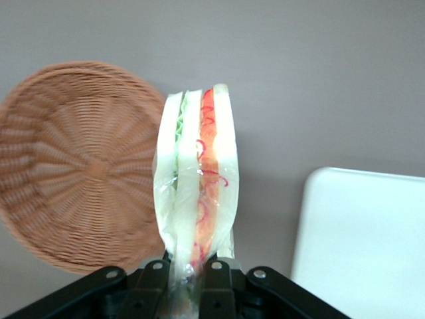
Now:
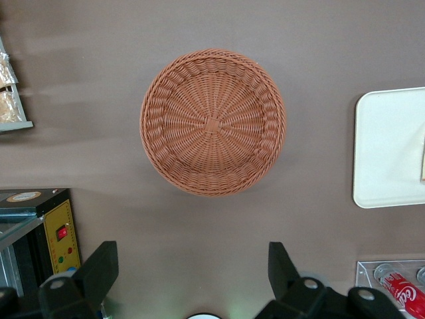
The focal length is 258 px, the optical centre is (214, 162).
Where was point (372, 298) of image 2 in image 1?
on the gripper
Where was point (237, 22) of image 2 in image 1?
[157, 35]
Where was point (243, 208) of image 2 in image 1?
hidden
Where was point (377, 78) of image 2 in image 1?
[343, 150]
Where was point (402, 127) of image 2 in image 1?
[370, 226]
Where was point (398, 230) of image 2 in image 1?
out of view
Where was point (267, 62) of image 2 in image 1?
hidden
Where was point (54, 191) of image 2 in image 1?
out of view
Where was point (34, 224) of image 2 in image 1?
out of view
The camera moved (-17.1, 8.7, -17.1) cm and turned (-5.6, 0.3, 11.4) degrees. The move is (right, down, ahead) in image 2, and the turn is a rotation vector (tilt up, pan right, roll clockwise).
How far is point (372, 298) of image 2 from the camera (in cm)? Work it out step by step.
In image 1: it moves with the camera, so can't triangulate
Depth by eye: about 9.2 cm
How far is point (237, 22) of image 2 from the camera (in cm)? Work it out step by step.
In image 1: (157, 35)
Lens distortion: small
With the camera's turn undone = (157, 35) rotated by (5.6, -0.3, -11.4) degrees = (125, 17)
Shift in x = 125 - 237 = -112 px
Pixels from centre = 125 - 214 = -89 px
Depth = (focal length * move right - pixels from centre * move ahead) / shift = (258 * (-17.1) - (-89) * (-17.1)) / (-112) = (-4411.8 - 1521.9) / (-112) = -5933.7 / (-112) = 53.0 cm
